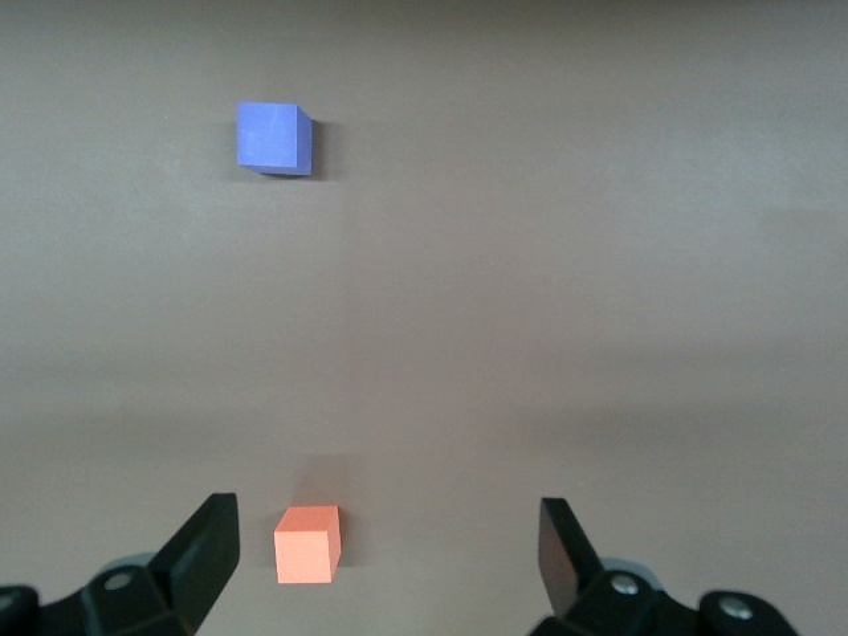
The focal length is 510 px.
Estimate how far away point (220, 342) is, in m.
0.591
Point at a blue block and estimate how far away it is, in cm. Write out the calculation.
Pixel: (274, 131)
Edge pixels: (237, 139), (312, 139)
Apparent span = 312 - 237 = 75 px
True span ≈ 7.5 cm
Depth = focal length · true span / apparent span = 510 · 7.5 / 75 = 51.0 cm
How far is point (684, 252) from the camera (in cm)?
57.0
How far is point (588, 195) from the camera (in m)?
0.563
